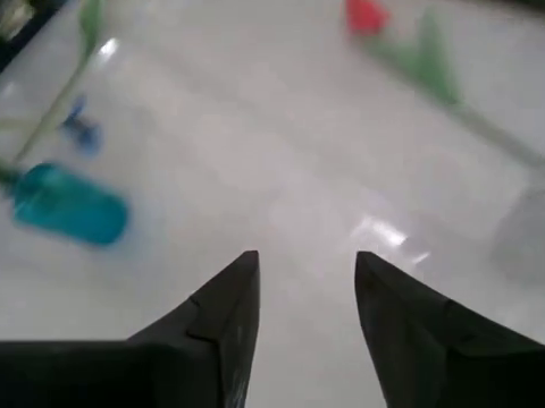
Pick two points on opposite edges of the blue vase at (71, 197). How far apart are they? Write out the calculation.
Actual size ~ 5.7 cm
Edge pixels: (60, 233), (78, 176)
Apparent size = sqrt((78 - 60)**2 + (233 - 176)**2) = 60 px
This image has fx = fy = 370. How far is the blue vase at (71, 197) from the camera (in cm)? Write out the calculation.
Distance = focal length * actual size / apparent size = 370 * 5.7 / 60 = 35.1 cm
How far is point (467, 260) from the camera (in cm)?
27.0
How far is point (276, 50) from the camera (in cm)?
40.3
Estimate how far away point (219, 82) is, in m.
0.415
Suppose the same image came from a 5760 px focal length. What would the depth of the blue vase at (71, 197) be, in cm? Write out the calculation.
Distance = focal length * actual size / apparent size = 5760 * 5.7 / 60 = 547.2 cm
